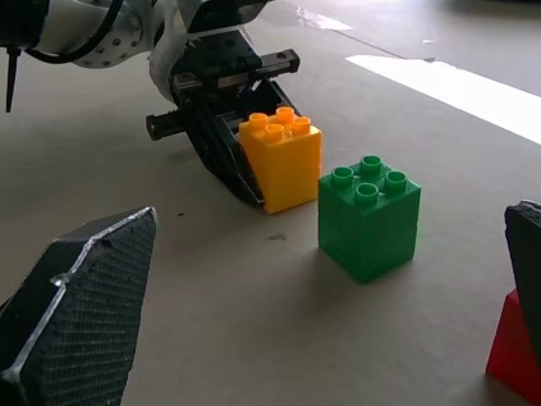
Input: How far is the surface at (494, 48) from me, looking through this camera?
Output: 42.6 centimeters
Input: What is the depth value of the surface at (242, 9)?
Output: 27.5 centimeters
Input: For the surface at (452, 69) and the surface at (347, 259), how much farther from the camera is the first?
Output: 17.5 centimeters
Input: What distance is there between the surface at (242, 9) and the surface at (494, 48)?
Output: 26.1 centimeters
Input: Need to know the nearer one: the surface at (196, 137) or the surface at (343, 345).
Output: The surface at (343, 345)
